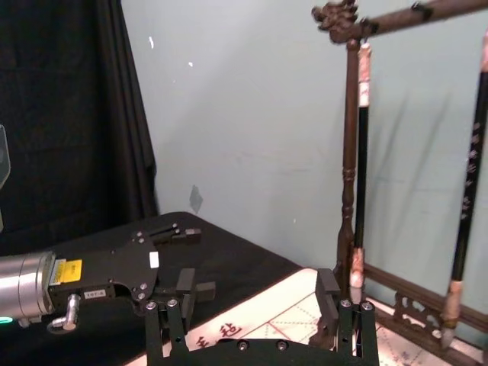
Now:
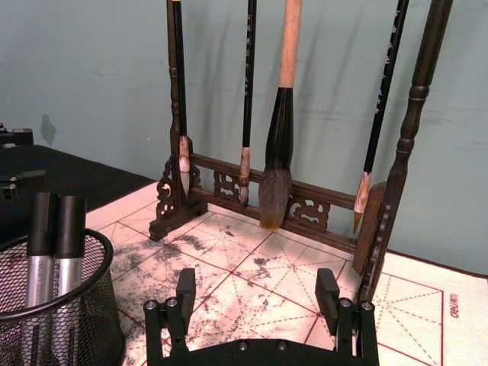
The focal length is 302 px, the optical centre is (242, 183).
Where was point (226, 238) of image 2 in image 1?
out of view
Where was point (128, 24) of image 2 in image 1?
[282, 110]
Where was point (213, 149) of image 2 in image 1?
[374, 243]
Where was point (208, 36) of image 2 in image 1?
[376, 122]
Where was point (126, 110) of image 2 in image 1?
[273, 191]
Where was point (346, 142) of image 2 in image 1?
out of view
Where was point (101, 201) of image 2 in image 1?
[248, 290]
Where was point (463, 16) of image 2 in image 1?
out of view
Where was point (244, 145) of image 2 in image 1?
[454, 277]
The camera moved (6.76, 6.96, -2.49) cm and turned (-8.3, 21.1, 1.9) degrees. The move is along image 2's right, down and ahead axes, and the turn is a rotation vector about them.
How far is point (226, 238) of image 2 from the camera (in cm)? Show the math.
Match in image 1: out of view, so can't triangulate
Depth: about 38.3 cm
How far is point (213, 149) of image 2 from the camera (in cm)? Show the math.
Match in image 1: (374, 243)
Lens distortion: small
Corrected for the turn = (374, 243) rotated by (8.3, -21.1, -1.9) degrees = (255, 193)
Disparity in y = 193 - 149 = 44 px
Pixels from centre = 193 - 183 = 10 px
Depth = (focal length * move down - pixels from centre * move ahead) / disparity = (302 * 6.96 - 10 * (-2.49)) / 44 = (2101.92 - (-24.9)) / 44 = 2126.82 / 44 = 48.3 cm
